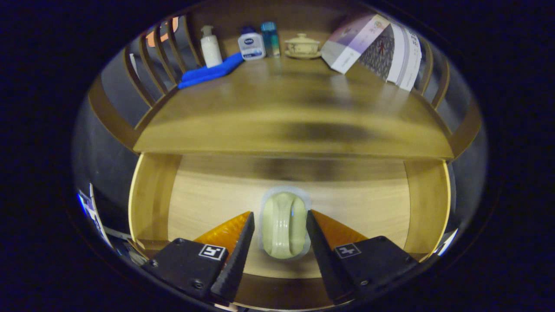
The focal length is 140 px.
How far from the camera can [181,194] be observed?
0.21 m

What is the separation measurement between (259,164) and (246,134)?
0.382 ft

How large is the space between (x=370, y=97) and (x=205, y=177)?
309 mm

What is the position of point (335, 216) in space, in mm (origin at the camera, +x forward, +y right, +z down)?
(180, 81, 101)

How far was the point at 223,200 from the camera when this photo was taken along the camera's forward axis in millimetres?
206

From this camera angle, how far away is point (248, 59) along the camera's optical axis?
0.26m

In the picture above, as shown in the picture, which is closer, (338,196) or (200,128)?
(200,128)

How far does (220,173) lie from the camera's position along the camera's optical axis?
23.0cm

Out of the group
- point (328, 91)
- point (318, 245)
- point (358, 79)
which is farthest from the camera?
point (358, 79)

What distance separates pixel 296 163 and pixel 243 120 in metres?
0.13

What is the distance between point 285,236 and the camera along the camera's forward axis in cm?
12.4

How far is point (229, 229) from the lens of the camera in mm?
96

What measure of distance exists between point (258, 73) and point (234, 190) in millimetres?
238

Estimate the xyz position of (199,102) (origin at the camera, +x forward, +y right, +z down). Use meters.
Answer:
(0.168, -0.125, -0.097)

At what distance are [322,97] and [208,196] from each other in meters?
0.24

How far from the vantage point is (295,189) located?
208 mm

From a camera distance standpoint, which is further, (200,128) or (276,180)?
(276,180)

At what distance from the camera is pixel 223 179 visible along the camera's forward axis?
225 millimetres

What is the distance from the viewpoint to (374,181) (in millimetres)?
200

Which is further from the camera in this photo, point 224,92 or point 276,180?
point 276,180

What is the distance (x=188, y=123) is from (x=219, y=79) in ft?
0.46

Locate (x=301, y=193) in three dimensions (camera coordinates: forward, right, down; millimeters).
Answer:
(204, 31, 61)

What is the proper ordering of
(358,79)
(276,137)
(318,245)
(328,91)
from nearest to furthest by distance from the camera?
(318,245)
(276,137)
(328,91)
(358,79)
